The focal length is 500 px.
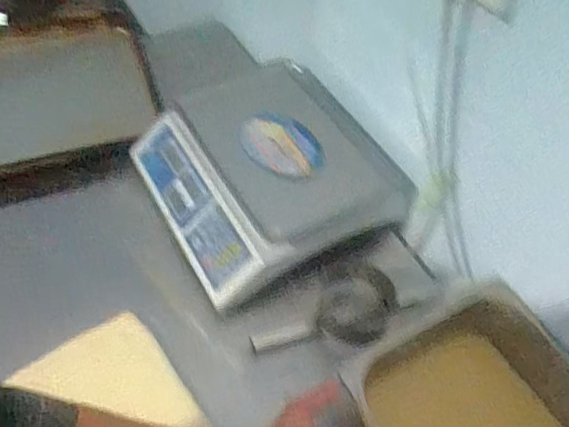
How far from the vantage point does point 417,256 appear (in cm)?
77.9

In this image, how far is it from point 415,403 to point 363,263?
0.20 metres

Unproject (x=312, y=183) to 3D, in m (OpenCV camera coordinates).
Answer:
(0.043, -0.046, 0.771)

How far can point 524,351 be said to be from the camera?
635 millimetres

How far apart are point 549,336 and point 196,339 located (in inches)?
19.44

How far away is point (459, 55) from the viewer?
1.909 ft

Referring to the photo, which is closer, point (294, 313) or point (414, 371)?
point (414, 371)

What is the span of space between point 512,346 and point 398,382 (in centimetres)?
15.8

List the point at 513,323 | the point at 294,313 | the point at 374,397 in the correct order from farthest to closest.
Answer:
the point at 294,313 > the point at 374,397 > the point at 513,323

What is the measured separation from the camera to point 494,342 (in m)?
0.65

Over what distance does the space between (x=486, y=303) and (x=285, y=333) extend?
11.78 inches

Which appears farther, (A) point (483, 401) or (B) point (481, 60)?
(A) point (483, 401)

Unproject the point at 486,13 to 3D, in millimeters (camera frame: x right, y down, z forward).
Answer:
(210, -208, 525)

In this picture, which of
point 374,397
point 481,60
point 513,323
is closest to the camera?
point 481,60

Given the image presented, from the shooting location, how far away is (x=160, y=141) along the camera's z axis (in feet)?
2.68

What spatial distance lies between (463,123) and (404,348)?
0.31 metres

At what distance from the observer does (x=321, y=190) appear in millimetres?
764

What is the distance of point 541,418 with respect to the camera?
61.8 centimetres

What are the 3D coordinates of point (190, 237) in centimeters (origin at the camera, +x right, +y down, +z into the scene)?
(-14.4, 3.7, 76.6)

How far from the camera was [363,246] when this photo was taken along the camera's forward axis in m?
0.75

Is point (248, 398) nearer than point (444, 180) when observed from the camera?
No

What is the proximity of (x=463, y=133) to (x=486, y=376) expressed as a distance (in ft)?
1.05

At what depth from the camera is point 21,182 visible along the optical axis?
84.8 cm
